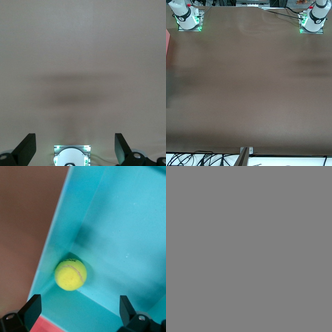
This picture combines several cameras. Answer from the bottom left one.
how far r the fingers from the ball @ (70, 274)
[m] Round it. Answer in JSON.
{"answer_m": 0.10}
